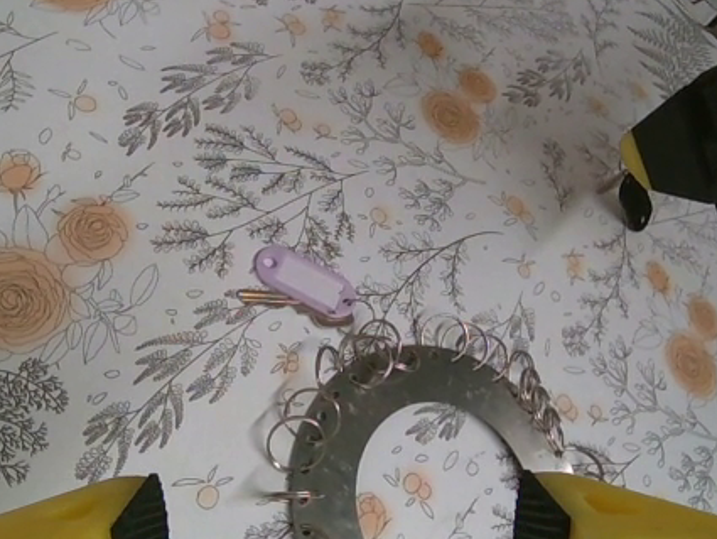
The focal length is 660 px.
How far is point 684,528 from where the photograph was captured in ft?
0.244

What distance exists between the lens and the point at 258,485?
0.251m

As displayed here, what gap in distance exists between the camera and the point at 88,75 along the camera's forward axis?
0.971 feet

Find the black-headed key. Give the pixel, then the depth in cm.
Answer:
[636,205], 41.5 cm

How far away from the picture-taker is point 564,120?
443 mm

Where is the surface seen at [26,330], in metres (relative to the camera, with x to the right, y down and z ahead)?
(-0.123, 0.022, 0.237)

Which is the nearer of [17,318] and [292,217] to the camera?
[17,318]

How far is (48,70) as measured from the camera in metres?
0.288

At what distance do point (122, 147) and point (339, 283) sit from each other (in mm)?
115

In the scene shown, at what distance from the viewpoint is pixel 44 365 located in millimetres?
235

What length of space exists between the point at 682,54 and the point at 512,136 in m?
0.250

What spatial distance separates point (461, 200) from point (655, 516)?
298 mm

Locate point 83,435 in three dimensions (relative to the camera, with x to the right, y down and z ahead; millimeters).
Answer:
(-98, 59, 231)

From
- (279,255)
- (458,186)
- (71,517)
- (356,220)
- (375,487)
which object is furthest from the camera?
(458,186)

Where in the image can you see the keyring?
(434, 374)

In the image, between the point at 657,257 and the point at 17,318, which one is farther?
the point at 657,257

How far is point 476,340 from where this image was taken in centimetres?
32.8

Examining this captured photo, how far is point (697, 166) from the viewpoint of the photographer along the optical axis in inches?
13.04

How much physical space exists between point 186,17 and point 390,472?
0.247 meters
